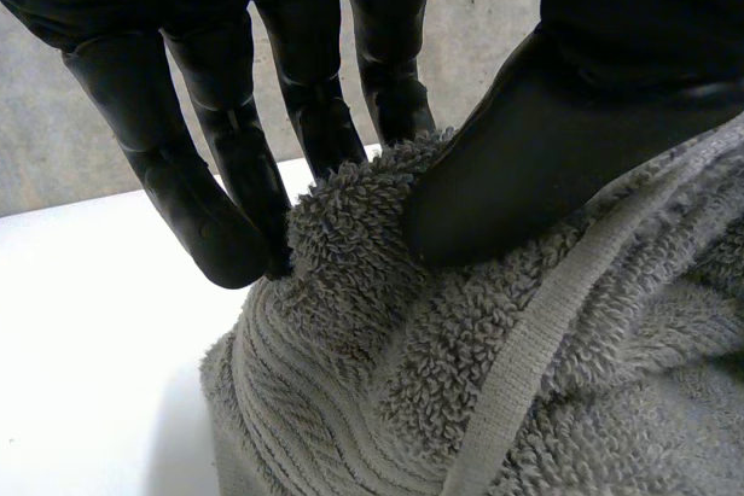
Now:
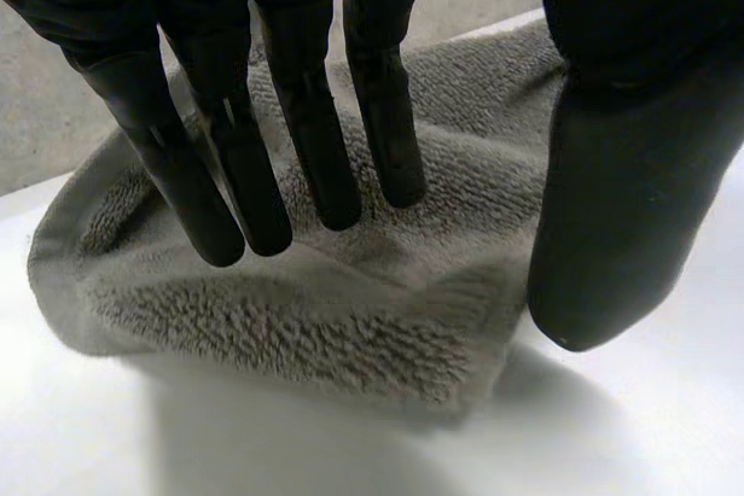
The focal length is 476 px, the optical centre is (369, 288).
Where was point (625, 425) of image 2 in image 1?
out of view
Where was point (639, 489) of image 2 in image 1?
out of view
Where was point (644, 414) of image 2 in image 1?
out of view
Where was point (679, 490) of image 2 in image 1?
out of view
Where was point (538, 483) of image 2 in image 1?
out of view
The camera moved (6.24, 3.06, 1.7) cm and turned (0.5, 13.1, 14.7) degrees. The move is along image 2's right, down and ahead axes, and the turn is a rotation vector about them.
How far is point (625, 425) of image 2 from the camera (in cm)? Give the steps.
Same point in image 1: out of view, so can't triangulate
Estimated depth ≈ 21.3 cm
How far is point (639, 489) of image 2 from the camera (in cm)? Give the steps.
Same point in image 1: out of view, so can't triangulate
Estimated depth ≈ 19.5 cm
